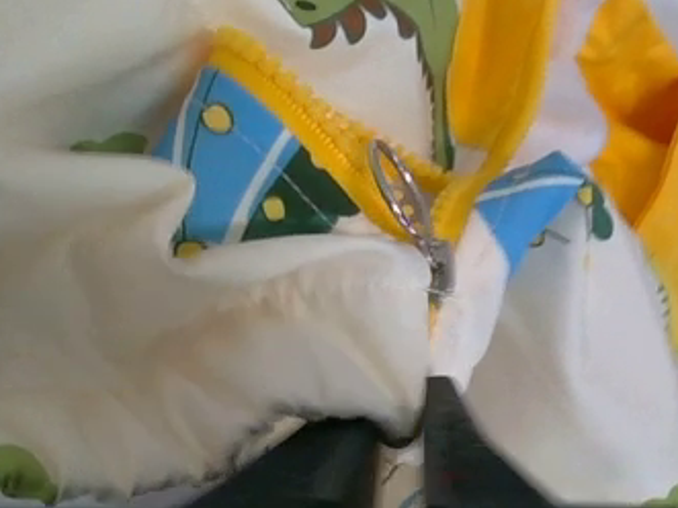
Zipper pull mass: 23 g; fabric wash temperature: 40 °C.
Operator: How far off is pixel (496, 257) from whoever took this picture, in inches?
Robot: 6.6
Operator: Pixel (627, 197) — depth, in inches?
Robot: 12.2
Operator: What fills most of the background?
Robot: White fabric with a colorful print
Operator: How far is pixel (220, 121) located from the silver zipper slider at (406, 199), in inches?
Robot: 1.4
Operator: Pixel (203, 466) vs the silver zipper slider at (406, 199): is the first one nearer the camera? (yes/no)
Robot: Yes.
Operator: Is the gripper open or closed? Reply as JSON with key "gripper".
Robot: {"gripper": "closed"}
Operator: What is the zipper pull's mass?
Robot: The zipper pull's mass is 23 g.
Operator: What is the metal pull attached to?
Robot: The yellow zipper
